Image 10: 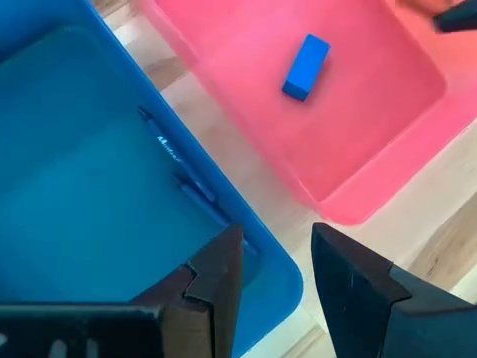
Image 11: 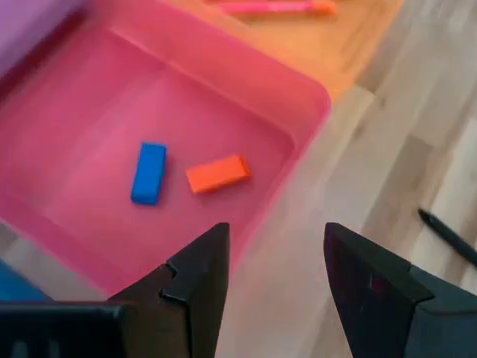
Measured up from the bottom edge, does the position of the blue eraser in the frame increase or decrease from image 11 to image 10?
increase
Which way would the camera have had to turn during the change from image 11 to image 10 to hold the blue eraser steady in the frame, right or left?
right
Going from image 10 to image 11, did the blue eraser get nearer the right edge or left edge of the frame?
left edge
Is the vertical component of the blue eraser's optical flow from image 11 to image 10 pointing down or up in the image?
up
